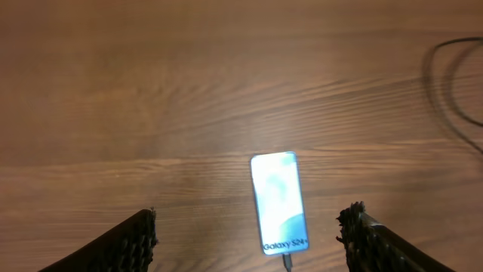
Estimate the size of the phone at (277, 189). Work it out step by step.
Physical size ≈ 15.7 cm
Endpoints: (272, 153), (286, 252)
Apparent size = √((286 - 272)² + (252 - 153)²) = 100 px
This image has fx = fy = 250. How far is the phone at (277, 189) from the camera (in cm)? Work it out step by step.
Distance = focal length × physical size / apparent size = 250 × 15.7 / 100 = 39.2 cm
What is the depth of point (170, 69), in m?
0.426
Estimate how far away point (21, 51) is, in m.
0.412
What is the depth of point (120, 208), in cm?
38.6
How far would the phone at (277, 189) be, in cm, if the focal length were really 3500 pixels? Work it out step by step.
Distance = focal length × physical size / apparent size = 3500 × 15.7 / 100 = 549.5 cm
